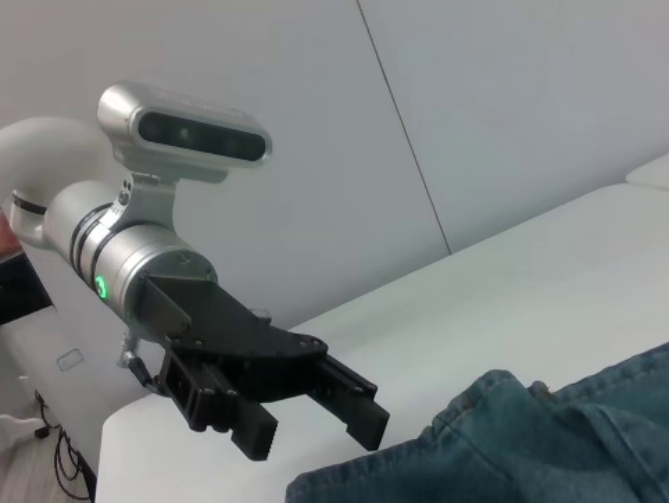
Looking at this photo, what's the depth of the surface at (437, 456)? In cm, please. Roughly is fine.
50 centimeters
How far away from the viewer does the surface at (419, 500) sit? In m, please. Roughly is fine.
0.48 meters
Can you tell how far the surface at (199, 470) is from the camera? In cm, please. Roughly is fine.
64 centimeters
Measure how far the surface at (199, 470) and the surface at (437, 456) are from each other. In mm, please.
223 millimeters
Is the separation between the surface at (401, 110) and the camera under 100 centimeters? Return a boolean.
true
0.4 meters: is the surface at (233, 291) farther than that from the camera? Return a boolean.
true
